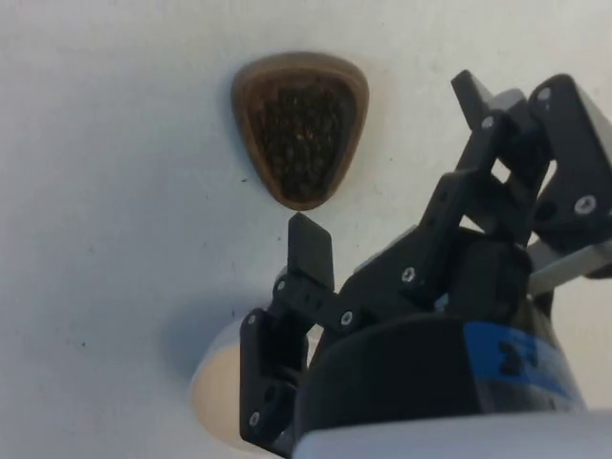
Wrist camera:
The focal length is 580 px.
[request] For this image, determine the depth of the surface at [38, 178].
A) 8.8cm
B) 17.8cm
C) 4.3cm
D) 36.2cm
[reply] D) 36.2cm
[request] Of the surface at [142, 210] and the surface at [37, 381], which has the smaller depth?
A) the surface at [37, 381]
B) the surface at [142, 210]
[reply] B) the surface at [142, 210]
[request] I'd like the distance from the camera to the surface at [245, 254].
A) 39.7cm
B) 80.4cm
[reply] A) 39.7cm
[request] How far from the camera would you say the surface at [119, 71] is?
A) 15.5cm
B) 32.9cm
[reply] B) 32.9cm
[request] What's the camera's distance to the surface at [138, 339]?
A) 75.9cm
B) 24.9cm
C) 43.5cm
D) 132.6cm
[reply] C) 43.5cm
